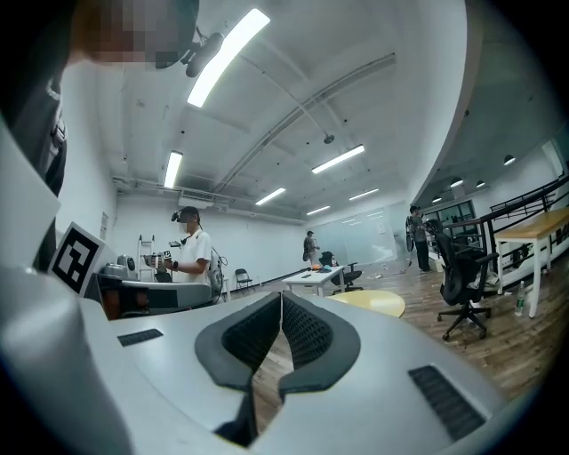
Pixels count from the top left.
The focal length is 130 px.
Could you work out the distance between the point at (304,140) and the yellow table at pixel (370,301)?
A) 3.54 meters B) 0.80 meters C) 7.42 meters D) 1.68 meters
A)
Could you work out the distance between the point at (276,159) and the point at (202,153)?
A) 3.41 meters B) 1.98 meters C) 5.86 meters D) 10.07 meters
B)
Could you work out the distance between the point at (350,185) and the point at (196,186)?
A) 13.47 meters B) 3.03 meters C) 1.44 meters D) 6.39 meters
D)
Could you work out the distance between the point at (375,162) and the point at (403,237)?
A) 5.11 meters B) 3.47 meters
B)
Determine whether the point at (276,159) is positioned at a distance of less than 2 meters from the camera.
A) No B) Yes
A)
